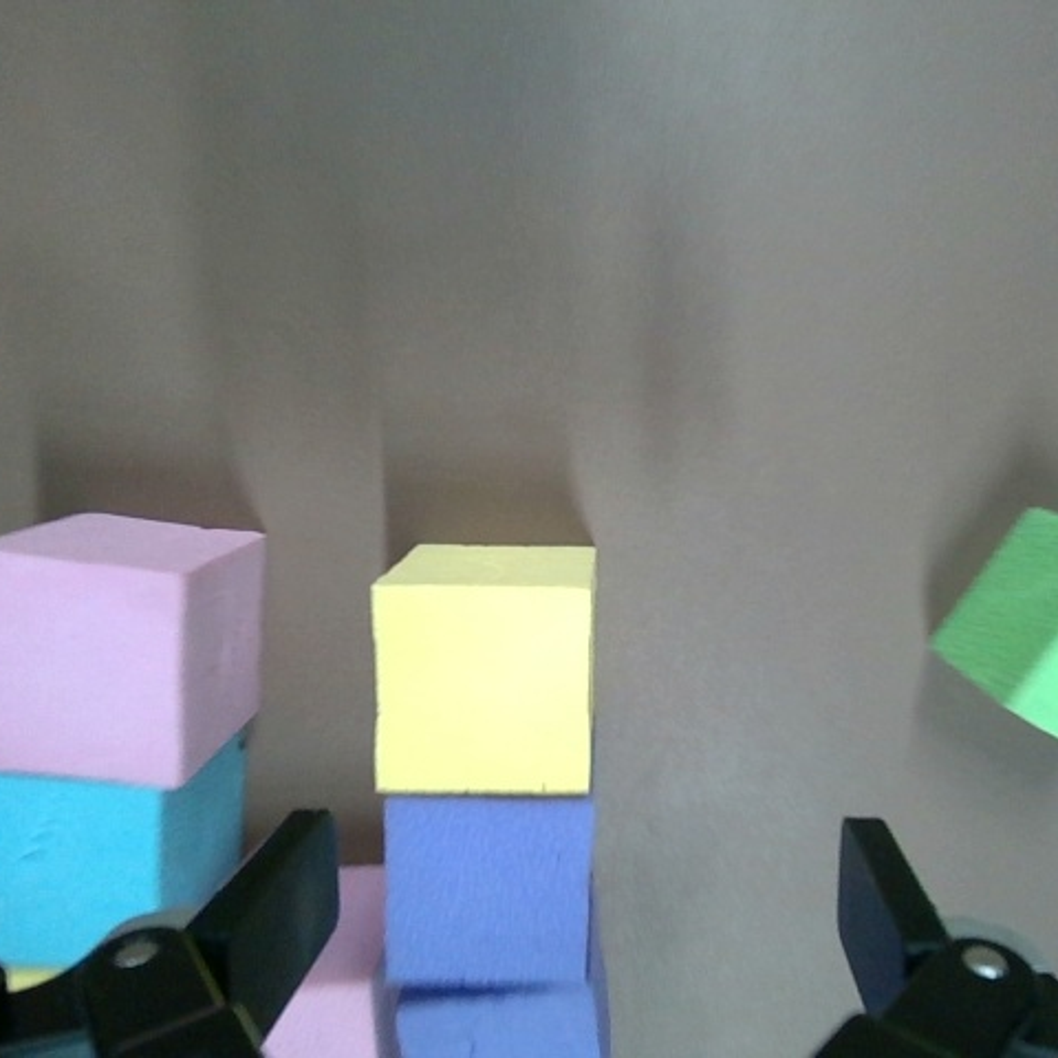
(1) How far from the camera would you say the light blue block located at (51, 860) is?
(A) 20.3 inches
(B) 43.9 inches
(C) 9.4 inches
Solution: C
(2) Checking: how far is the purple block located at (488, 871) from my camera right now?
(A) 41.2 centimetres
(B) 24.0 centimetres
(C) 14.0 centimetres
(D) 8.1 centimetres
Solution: B
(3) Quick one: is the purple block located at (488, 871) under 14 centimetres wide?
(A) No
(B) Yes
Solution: B
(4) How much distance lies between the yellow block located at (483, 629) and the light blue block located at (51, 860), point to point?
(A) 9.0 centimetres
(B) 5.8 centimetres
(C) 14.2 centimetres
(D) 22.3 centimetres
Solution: C
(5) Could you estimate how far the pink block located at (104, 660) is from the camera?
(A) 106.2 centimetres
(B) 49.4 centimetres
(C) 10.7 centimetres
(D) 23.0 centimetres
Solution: D
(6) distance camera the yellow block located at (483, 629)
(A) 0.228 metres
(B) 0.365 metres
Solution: A
